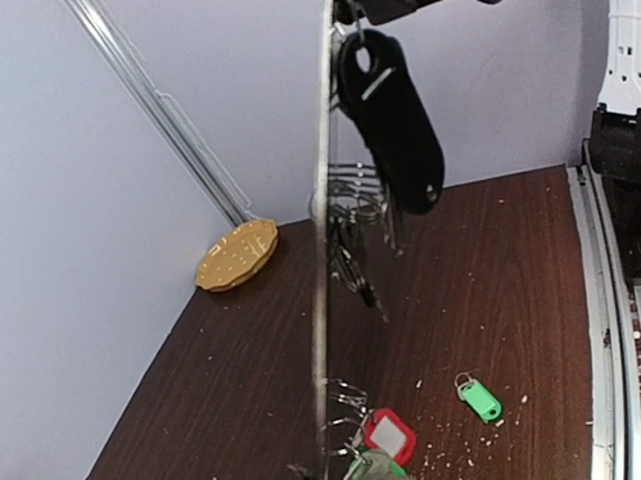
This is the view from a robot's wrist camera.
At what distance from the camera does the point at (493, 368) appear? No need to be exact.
40 centimeters

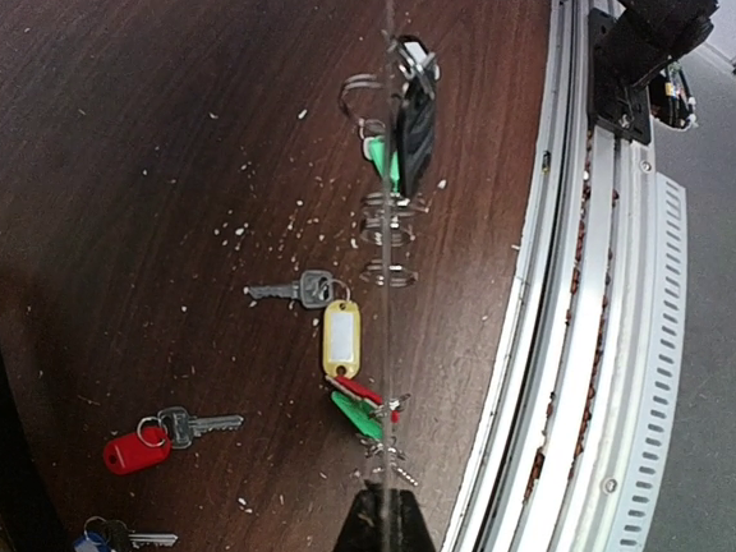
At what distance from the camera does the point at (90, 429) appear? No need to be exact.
22 centimeters

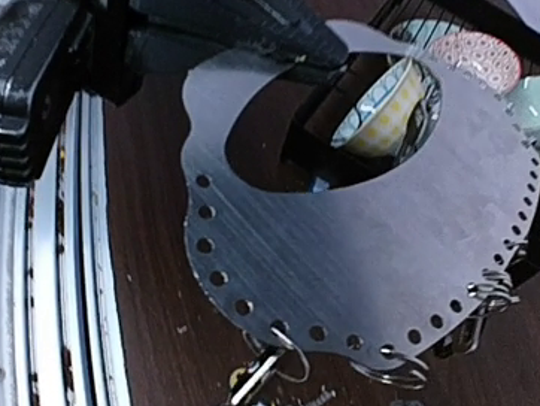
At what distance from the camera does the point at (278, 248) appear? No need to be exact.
13 centimeters

